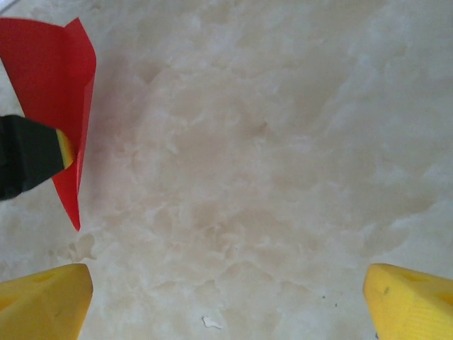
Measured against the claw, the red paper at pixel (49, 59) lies left.
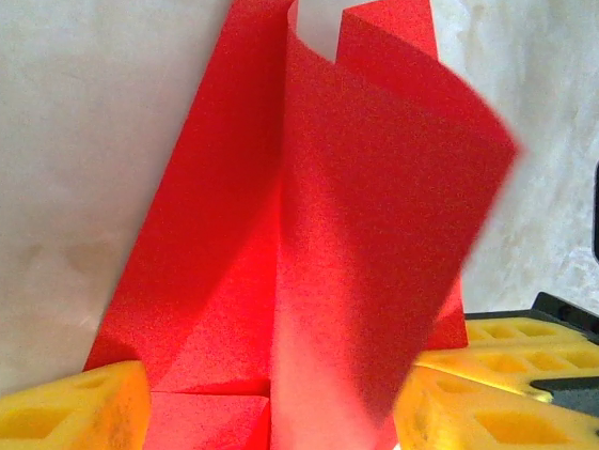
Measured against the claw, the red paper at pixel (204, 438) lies left.
